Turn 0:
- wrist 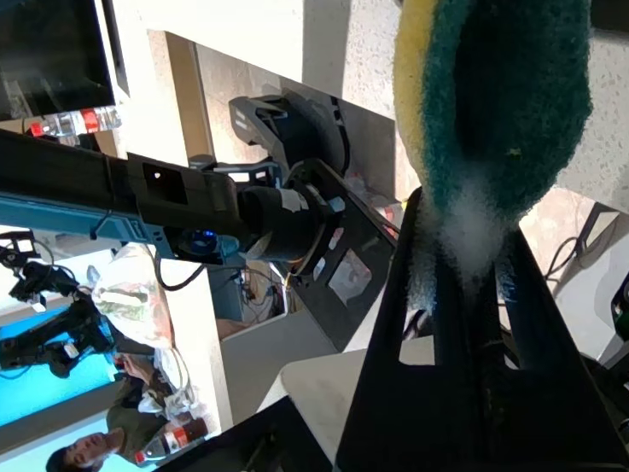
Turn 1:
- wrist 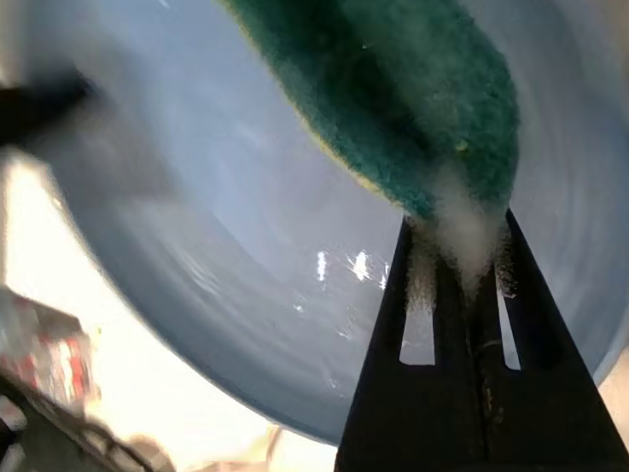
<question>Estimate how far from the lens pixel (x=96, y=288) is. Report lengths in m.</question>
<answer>0.42 m.</answer>
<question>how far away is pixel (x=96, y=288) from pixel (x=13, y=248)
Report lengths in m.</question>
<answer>0.09 m.</answer>
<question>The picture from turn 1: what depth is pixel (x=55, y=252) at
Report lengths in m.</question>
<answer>0.43 m.</answer>
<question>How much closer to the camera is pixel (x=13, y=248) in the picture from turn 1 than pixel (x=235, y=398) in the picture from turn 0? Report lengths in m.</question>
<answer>1.49 m.</answer>
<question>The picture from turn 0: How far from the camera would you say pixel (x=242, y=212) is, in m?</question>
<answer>0.60 m.</answer>
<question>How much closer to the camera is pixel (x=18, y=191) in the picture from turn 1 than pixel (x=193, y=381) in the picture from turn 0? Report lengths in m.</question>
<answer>1.33 m.</answer>
